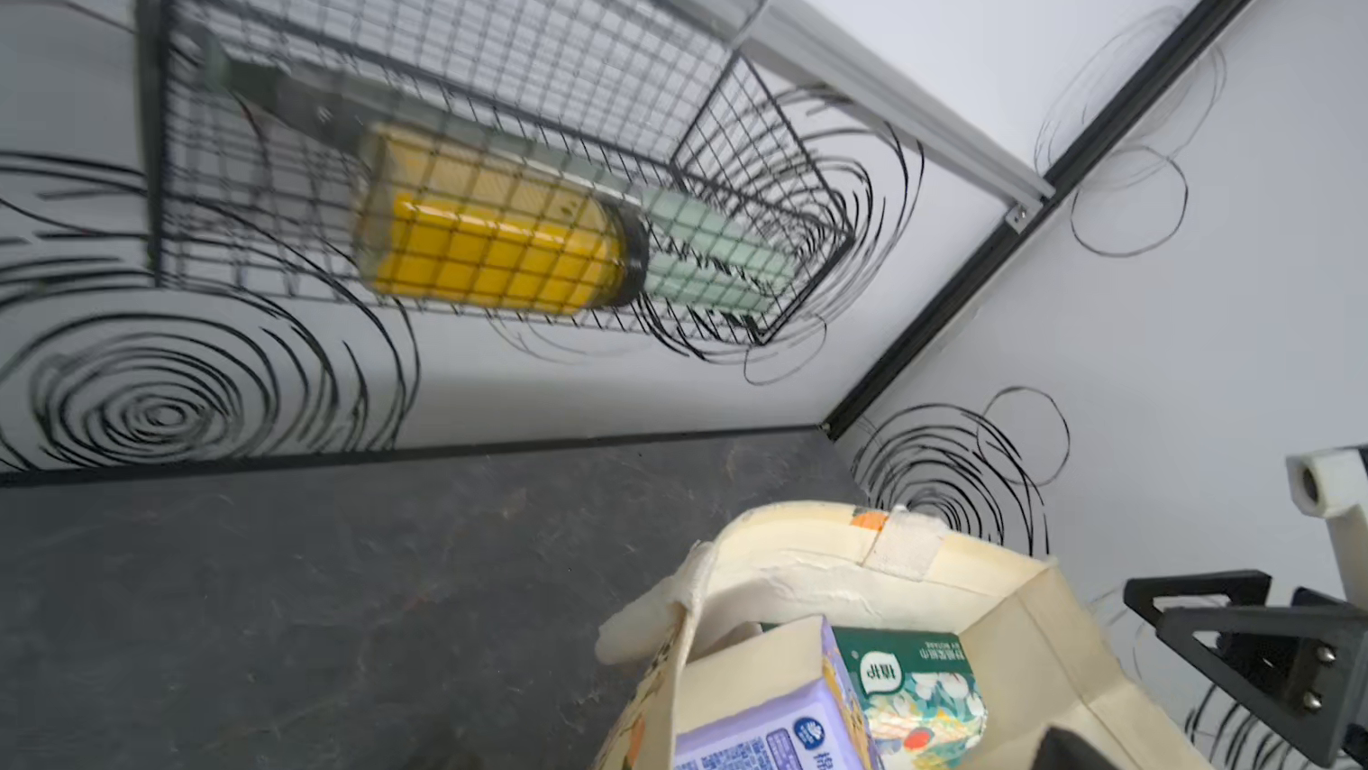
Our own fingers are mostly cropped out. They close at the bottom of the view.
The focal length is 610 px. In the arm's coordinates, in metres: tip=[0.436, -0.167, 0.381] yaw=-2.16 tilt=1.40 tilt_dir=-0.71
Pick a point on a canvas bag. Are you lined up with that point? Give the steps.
Canvas bag: pixel (1033, 648)
Where the gripper would land if lowered vertically: below the image
Offset right in the image: about 0.259 m
Offset up in the image: about 0.152 m
Image right, in the arm's axes = (cos(yaw), sin(yaw)) = (cos(-2.16), sin(-2.16)) = (-0.556, -0.831)
Image up, in the arm's axes = (-sin(yaw), cos(yaw)) = (0.831, -0.556)
Move = offset right * image right + offset up * image up = 0.259 * (-0.556, -0.831) + 0.152 * (0.831, -0.556) = (-0.018, -0.300) m
New position = tip + move = (0.436, -0.167) + (-0.018, -0.300) = (0.418, -0.467) m
Length of the move = sqrt((-0.018)^2 + (-0.300)^2) = 0.301 m
Lined up (within 0.02 m)? 0.301 >= 0.02, so no
